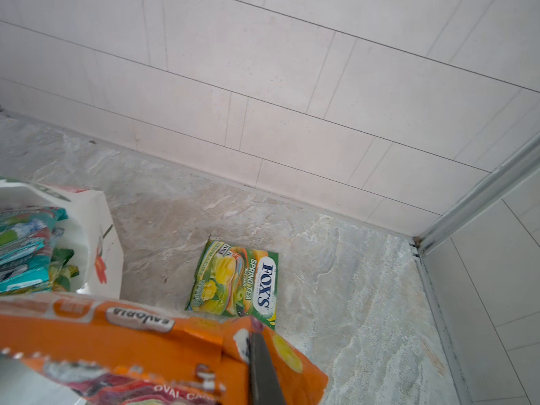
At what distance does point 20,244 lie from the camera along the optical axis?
7.21 inches

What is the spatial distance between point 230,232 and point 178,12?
1.263 ft

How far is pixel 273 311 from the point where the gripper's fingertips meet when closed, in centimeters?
29.5

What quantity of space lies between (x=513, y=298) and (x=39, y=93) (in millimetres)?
1073

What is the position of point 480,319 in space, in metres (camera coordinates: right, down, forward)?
(0.396, 0.208, 0.458)

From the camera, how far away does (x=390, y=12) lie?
0.38 meters

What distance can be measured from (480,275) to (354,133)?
0.36m

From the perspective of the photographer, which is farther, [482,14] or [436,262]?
[436,262]

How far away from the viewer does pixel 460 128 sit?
0.47 meters

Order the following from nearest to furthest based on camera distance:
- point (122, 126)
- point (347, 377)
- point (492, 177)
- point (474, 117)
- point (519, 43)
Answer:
1. point (347, 377)
2. point (519, 43)
3. point (474, 117)
4. point (492, 177)
5. point (122, 126)

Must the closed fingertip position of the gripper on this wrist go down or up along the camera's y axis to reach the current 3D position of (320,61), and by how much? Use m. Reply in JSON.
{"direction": "up", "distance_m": 0.287}

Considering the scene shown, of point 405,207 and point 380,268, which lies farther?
point 405,207

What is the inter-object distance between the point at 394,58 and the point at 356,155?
0.563ft

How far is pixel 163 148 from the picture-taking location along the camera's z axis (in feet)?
1.91

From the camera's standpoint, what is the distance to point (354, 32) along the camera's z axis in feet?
1.31

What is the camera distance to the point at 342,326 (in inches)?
15.81

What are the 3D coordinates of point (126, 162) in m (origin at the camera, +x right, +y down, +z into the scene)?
(-0.351, -0.089, 0.529)

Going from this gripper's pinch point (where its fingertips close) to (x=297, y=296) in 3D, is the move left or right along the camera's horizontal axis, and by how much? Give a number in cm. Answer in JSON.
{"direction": "right", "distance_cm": 5.9}

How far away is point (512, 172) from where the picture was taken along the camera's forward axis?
1.576 ft

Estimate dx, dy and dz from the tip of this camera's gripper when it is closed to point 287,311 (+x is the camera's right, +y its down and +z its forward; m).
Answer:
(0.038, 0.123, 0.302)

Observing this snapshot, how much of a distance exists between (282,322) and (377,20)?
0.47 metres

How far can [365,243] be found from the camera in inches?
21.89

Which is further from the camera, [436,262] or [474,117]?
[436,262]

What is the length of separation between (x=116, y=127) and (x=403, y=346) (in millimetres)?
769

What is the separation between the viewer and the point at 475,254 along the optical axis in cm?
51.0

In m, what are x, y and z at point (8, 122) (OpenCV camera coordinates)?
(-0.651, -0.189, 0.518)

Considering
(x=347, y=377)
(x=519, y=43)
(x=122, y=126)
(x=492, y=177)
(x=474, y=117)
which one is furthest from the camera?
(x=122, y=126)
